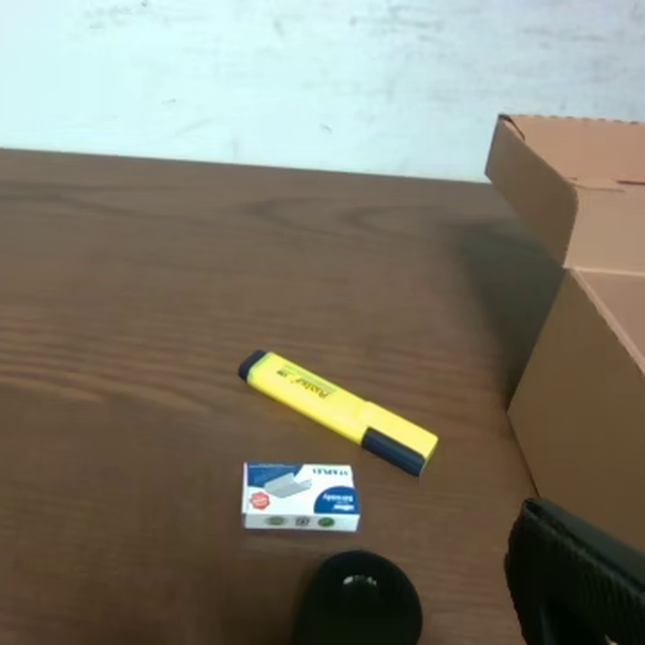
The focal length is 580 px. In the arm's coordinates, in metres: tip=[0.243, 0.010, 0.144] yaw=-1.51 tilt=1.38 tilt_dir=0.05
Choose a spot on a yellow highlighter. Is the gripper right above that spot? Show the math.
Yellow highlighter: pixel (386, 432)
Going straight down, the gripper lands: below the image
Error right in the image ≈ 0.083 m
Error up in the image ≈ 0.152 m
Image right, in the arm's axes = (cos(yaw), sin(yaw)) = (cos(-1.51), sin(-1.51)) = (0.061, -0.998)
Image up, in the arm's axes = (-sin(yaw), cos(yaw)) = (0.998, 0.061)
Move = error right * image right + error up * image up = 0.083 * (0.061, -0.998) + 0.152 * (0.998, 0.061) = (0.157, -0.074) m
Goal = tip + move = (0.243, 0.010) + (0.157, -0.074) = (0.400, -0.064) m
Distance to move = sqrt(0.157^2 + (-0.074)^2) = 0.174 m
Lined up (within 0.02 m)? 0.174 >= 0.02, so no
